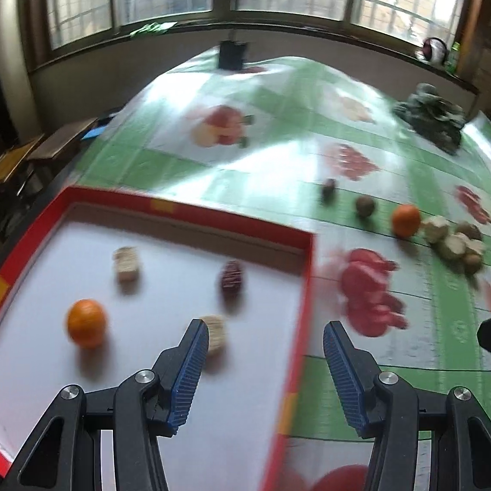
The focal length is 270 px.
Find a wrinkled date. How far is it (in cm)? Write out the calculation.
Pixel: (230, 279)
Edge pixels: (231, 260), (231, 296)
Apparent size = 296 - 260 = 36 px
Physical size ≈ 2.7 cm
Depth = focal length · physical size / apparent size = 270 · 2.7 / 36 = 20.2 cm
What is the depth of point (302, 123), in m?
0.38
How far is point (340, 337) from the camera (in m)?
0.10
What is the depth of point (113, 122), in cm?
29.2
